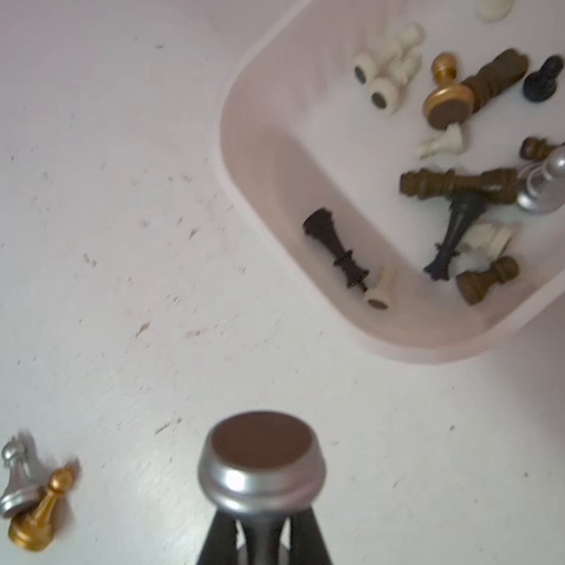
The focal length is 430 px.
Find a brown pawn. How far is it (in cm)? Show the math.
Location: (475, 283)
Edges: (460, 292), (517, 264)
Span in pixels = √((517 − 460)² + (292 − 264)²) = 64 px
Real span ≈ 3.0 cm
Depth = focal length × real span ÷ span in pixels = 430 × 3.0 ÷ 64 = 20.2 cm
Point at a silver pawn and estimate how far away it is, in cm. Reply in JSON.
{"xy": [548, 176], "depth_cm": 21.2}
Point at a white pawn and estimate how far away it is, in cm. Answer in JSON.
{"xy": [496, 3], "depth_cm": 24.6}
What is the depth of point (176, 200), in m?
0.278
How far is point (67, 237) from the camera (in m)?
0.293
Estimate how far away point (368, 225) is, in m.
0.243
